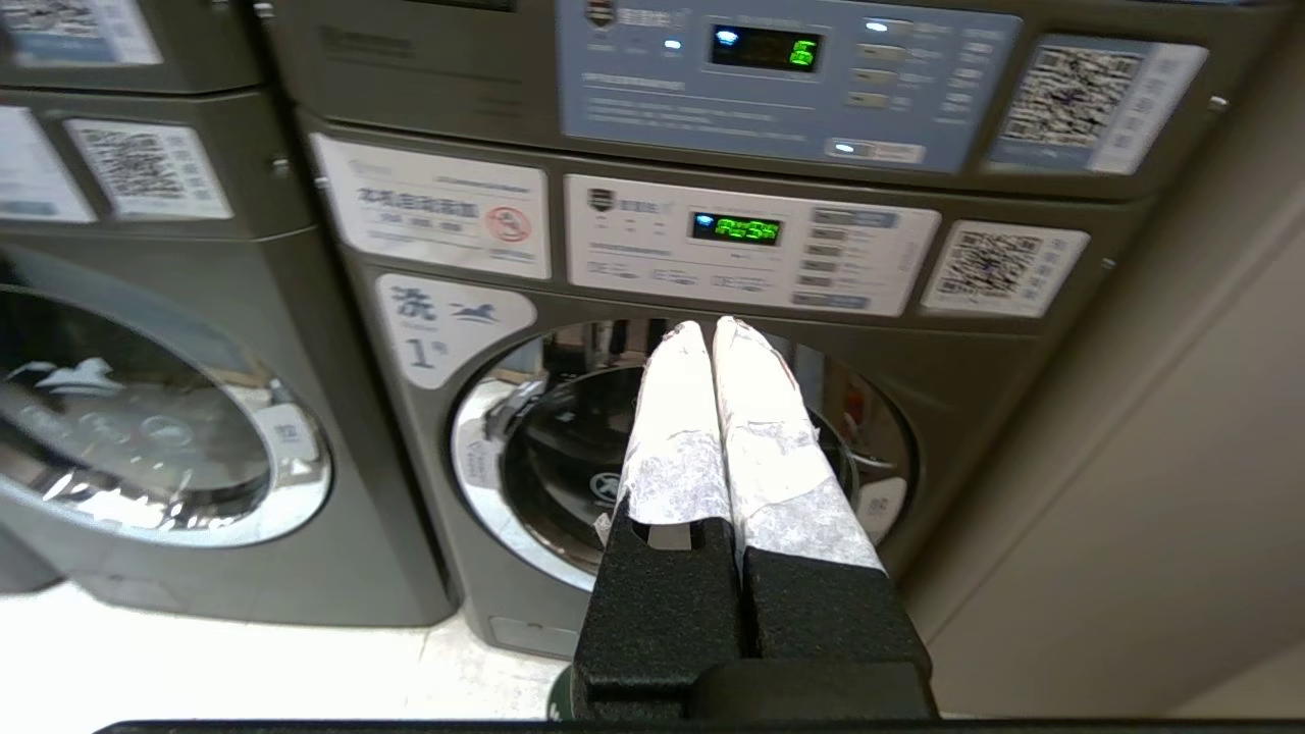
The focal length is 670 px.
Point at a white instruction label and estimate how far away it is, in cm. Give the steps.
Location: (436, 210)
Endpoints: (329, 191), (547, 226)
Span in the image = sqrt((547 - 329)^2 + (226 - 191)^2) = 221 px
Actual span ≈ 18.7 cm
Distance = focal length * actual span / span in the image = 670 * 18.7 / 221 = 56.7 cm
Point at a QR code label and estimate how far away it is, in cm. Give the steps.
Location: (1003, 268)
Endpoints: (938, 264), (1066, 276)
Span in the image = sqrt((1066 - 938)^2 + (276 - 264)^2) = 129 px
Actual span ≈ 10.7 cm
Distance = focal length * actual span / span in the image = 670 * 10.7 / 129 = 55.6 cm
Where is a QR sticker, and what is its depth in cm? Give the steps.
Location: (1076, 83)
Endpoints: (1066, 146), (1078, 48)
Span in the image = sqrt((1078 - 1066)^2 + (146 - 48)^2) = 99 px
Actual span ≈ 6.4 cm
Distance = focal length * actual span / span in the image = 670 * 6.4 / 99 = 43.3 cm
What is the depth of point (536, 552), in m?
0.901
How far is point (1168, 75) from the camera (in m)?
0.418
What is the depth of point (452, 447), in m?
0.767
